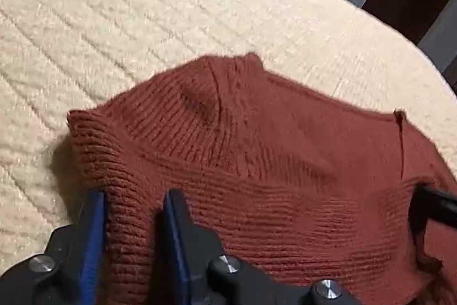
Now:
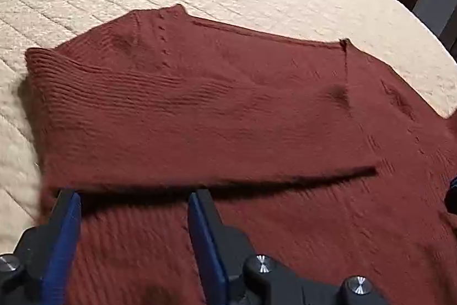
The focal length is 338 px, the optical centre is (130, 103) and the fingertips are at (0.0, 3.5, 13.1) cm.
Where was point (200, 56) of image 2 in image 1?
[279, 128]
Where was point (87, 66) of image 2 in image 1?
[154, 154]
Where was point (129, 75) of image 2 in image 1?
[206, 177]
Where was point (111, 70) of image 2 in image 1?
[184, 165]
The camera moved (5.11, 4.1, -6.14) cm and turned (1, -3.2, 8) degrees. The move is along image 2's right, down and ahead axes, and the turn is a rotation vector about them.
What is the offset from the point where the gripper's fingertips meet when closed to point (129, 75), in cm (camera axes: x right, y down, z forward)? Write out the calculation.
In image 1: (206, 177)
Lens distortion: small
With the camera's turn undone = (206, 177) rotated by (-1, 3.2, -8) degrees = (237, 171)
Shift in x = 237 - 129 = 108 px
Pixels from centre = 237 - 130 = 107 px
Depth = (focal length · move right - pixels from centre · move ahead) / shift = (338 · 5.11 - 107 · (-6.14)) / 108 = (1727.18 - (-656.98)) / 108 = 2384.16 / 108 = 22.1 cm
Right of the camera = (x - centre x) · depth / focal length = (129 - 130) · 22.1 / 338 = -0.1 cm
Down from the camera = (y - centre y) · depth / focal length = (75 - 103) · 22.1 / 338 = -1.8 cm
From the fingertips = (right, down, depth) - fingertips = (-0.1, -1.8, 22.1) - (0.0, 3.5, 13.1) = (-0.1, -5.3, 9.0) cm
Would closing now pinch that exact spot? no
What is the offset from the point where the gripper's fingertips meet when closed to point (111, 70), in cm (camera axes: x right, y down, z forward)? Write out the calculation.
In image 1: (184, 165)
Lens distortion: small
With the camera's turn undone = (184, 165) rotated by (-1, 3.2, -8) degrees = (212, 162)
Shift in x = 212 - 111 = 101 px
Pixels from centre = 212 - 130 = 82 px
Depth = (focal length · move right - pixels from centre · move ahead) / shift = (338 · 5.11 - 82 · (-6.14)) / 101 = (1727.18 - (-503.48)) / 101 = 2230.66 / 101 = 22.1 cm
Right of the camera = (x - centre x) · depth / focal length = (111 - 130) · 22.1 / 338 = -1.2 cm
Down from the camera = (y - centre y) · depth / focal length = (70 - 103) · 22.1 / 338 = -2.2 cm
From the fingertips = (right, down, depth) - fingertips = (-1.2, -2.2, 22.1) - (0.0, 3.5, 13.1) = (-1.2, -5.7, 9.0) cm
Would closing now pinch that exact spot? no
